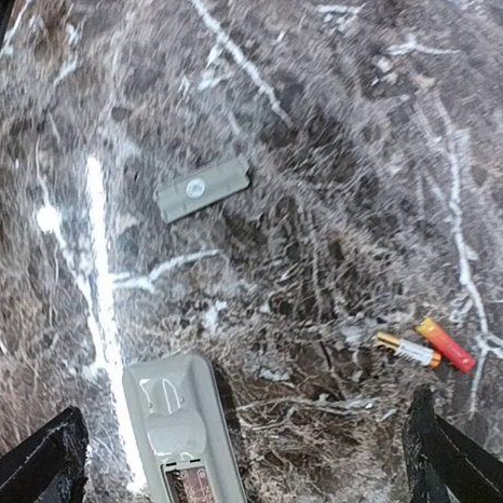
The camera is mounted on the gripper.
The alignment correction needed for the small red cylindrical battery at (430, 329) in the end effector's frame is 10.5 cm right and 3.7 cm down.
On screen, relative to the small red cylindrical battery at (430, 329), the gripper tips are lower.
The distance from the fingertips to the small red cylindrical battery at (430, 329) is 14.1 cm.
